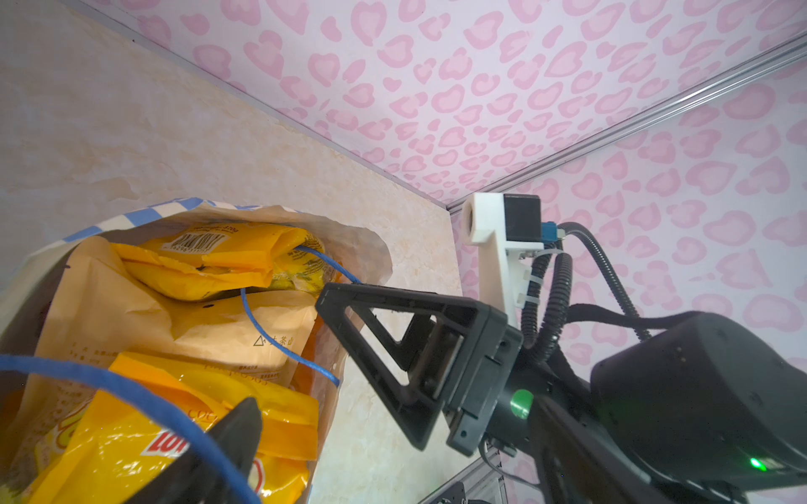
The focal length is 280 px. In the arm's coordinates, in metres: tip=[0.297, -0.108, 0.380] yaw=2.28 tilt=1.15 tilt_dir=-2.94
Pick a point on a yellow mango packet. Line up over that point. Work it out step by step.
Yellow mango packet: at (119, 450)
Going straight down, the gripper lands at: (147, 405)
Offset right in the picture ≈ -0.048 m
Offset up in the picture ≈ -0.015 m
Picture right, in the arm's axes = (cos(yaw), sin(yaw)) = (cos(2.28), sin(2.28)) = (-0.651, 0.759)
Picture up, in the arm's axes = (-sin(yaw), cos(yaw)) = (-0.759, -0.651)
Move = offset right × picture right + offset up × picture up = -0.048 × (-0.651, 0.759) + (-0.015) × (-0.759, -0.651) = (0.043, -0.027) m
Target = tip + move = (0.297, -0.108) + (0.043, -0.027) = (0.340, -0.135) m
Distance to move = √(0.043² + (-0.027)²) = 0.051 m
Lined up before moving (within 0.02 m)? 0.051 ≥ 0.02, so no
